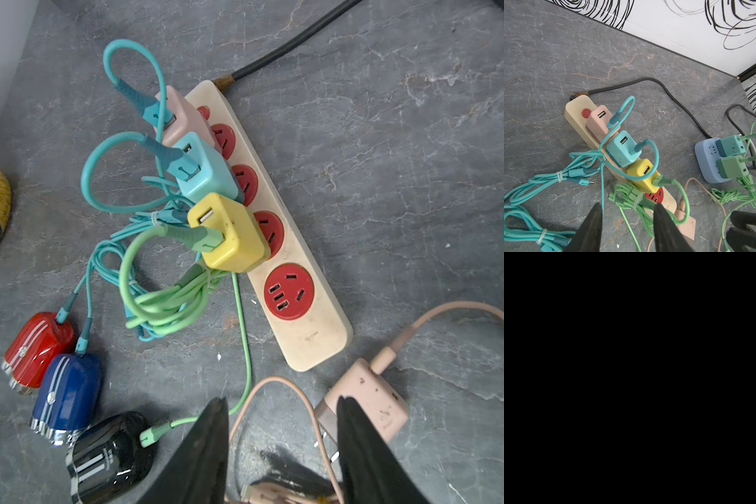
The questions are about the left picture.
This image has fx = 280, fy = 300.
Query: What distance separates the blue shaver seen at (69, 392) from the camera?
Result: Maybe 25.4 cm.
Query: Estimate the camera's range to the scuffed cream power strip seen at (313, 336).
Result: Around 18.7 cm.
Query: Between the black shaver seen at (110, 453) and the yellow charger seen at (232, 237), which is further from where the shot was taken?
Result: I think the black shaver.
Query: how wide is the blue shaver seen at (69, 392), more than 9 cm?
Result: No
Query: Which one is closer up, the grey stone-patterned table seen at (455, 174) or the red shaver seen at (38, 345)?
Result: Pretty sure it's the grey stone-patterned table.
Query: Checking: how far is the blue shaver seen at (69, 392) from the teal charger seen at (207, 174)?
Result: Best guess: 23.2 cm.
